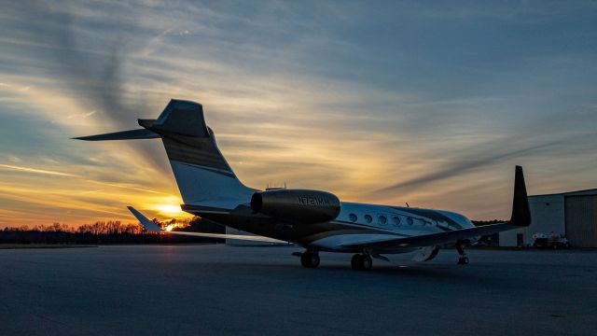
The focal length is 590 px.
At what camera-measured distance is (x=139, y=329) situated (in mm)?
7688

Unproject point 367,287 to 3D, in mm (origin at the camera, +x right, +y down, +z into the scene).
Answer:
(1698, 2945, 14539)

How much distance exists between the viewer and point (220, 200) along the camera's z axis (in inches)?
776

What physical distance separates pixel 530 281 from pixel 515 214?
2.08 m

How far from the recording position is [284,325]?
26.8 ft

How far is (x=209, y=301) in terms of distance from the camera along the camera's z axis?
1076 centimetres

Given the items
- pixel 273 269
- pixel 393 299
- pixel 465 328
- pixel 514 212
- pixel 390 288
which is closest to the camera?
pixel 465 328

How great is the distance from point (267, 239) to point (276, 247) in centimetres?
3848

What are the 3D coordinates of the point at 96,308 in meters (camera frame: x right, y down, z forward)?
(-3.31, 2.30, 9.62)

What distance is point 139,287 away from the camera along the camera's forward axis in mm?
13289

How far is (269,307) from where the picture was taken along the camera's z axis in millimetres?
10000

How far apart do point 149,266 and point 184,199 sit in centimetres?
387

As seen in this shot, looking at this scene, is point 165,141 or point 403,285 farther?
point 165,141

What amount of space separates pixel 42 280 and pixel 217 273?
4.96m

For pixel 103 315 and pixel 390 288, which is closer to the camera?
pixel 103 315

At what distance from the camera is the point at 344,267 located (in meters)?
23.7

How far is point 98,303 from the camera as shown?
10.2 metres

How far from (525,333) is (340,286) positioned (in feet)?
23.3

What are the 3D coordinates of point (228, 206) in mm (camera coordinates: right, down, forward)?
(-2374, 1305, 19797)

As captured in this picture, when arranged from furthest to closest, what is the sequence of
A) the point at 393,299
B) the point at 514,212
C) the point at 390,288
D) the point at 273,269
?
the point at 273,269 → the point at 514,212 → the point at 390,288 → the point at 393,299

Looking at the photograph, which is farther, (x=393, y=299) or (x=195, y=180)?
(x=195, y=180)

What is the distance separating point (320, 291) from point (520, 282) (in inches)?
272

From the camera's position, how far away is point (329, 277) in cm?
1738
